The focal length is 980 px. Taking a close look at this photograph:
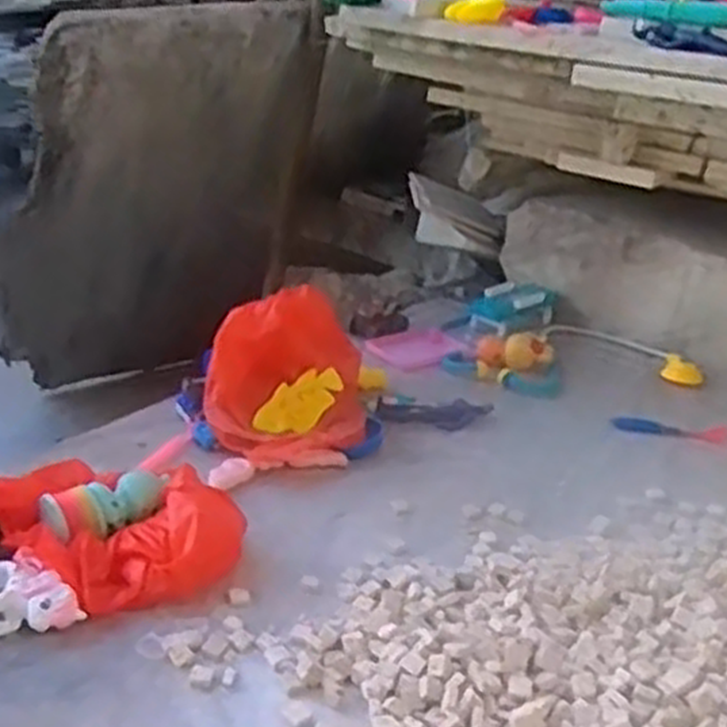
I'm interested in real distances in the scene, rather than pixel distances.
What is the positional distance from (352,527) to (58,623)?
28.1cm

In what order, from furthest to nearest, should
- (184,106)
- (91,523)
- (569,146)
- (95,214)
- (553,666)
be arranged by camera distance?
(95,214) → (184,106) → (569,146) → (91,523) → (553,666)

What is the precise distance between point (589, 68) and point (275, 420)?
1.589ft

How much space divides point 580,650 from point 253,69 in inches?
40.77

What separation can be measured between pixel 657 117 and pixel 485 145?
1.070ft

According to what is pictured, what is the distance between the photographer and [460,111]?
138.2cm

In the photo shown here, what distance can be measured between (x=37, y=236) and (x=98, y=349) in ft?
1.424

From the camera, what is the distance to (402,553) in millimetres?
849

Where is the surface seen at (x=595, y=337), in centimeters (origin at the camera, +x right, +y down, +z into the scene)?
(30.5, -3.3, 132.9)

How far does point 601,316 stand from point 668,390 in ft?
0.653

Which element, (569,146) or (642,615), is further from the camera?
(569,146)

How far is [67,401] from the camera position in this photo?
196.4 centimetres

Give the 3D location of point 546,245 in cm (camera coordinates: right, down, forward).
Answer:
(24.2, -15.6, 134.0)

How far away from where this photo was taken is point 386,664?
68.4cm

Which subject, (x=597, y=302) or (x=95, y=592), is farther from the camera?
(x=597, y=302)

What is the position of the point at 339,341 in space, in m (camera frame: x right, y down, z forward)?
(-0.027, -0.022, 1.035)

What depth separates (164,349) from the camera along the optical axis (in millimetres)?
2023

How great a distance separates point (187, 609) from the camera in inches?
29.84

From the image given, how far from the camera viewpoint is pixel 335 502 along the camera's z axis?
36.37 inches

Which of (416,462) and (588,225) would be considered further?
(588,225)

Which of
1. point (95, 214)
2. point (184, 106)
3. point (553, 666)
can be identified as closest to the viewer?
point (553, 666)

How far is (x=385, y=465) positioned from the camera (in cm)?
98.5

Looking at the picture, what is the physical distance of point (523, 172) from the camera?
59.15 inches
